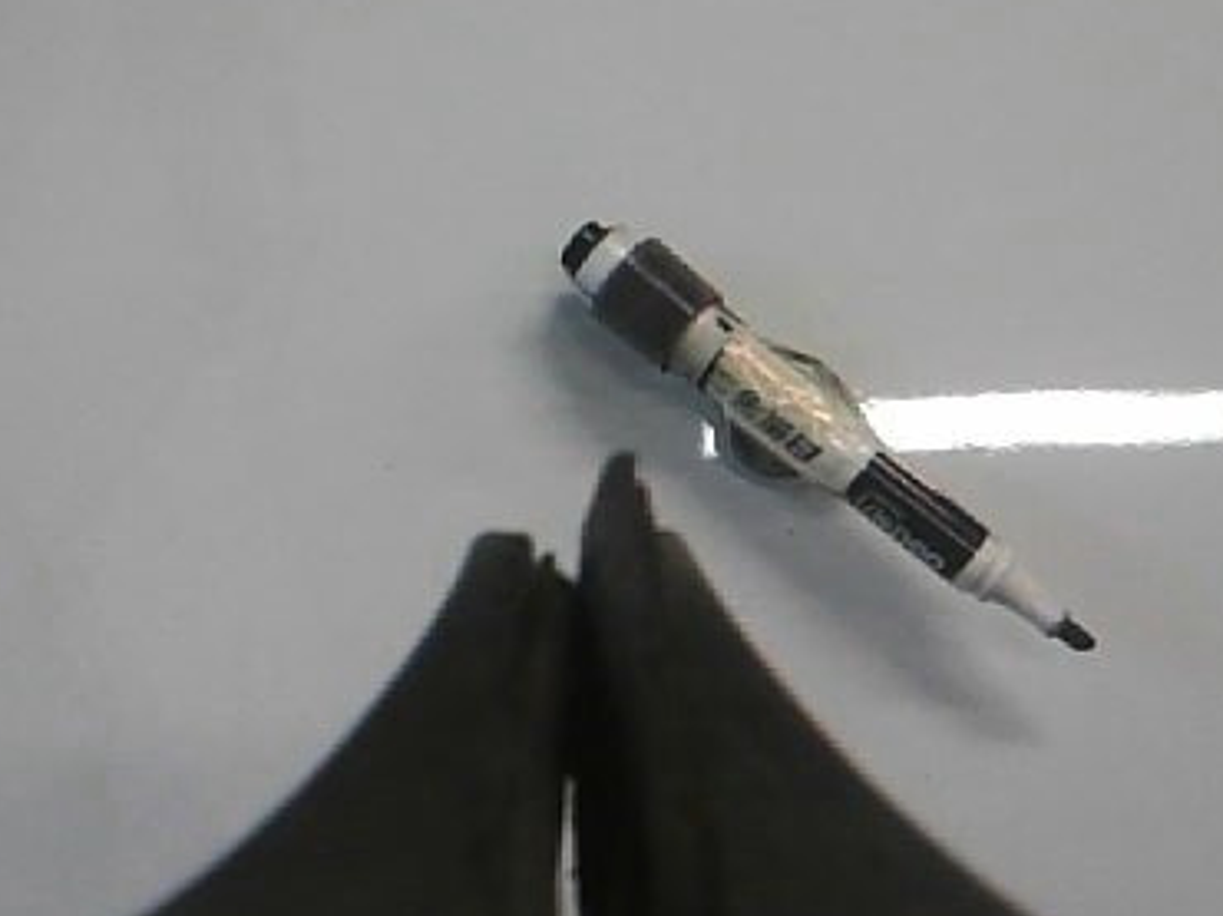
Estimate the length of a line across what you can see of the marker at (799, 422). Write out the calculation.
True size ≈ 13.8 cm
Edge pixels: (565, 245), (1093, 644)
Size in pixels = sqrt((1093 - 565)^2 + (644 - 245)^2) = 662 px
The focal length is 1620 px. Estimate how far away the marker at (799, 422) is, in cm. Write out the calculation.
Distance from the camera = focal length * true size / size in pixels = 1620 * 13.8 / 662 = 33.8 cm
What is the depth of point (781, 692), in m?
0.098
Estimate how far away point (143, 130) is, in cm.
38.2
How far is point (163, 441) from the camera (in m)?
0.368
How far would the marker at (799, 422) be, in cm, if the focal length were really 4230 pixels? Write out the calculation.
Distance from the camera = focal length * true size / size in pixels = 4230 * 13.8 / 662 = 88.2 cm
